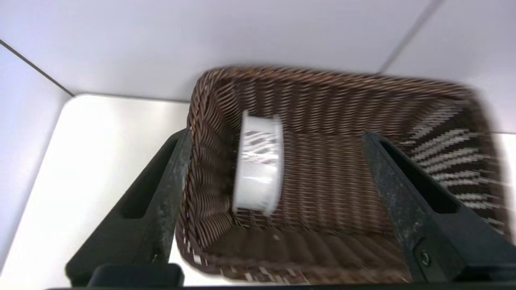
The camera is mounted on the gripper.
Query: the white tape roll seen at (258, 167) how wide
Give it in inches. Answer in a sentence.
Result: From the image, the width of the white tape roll seen at (258, 167) is estimated at 1.7 in.
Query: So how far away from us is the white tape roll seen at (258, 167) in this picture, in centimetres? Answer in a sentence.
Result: The depth of the white tape roll seen at (258, 167) is 23.7 cm.
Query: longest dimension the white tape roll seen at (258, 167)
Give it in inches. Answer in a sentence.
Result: The length of the white tape roll seen at (258, 167) is about 3.6 in.
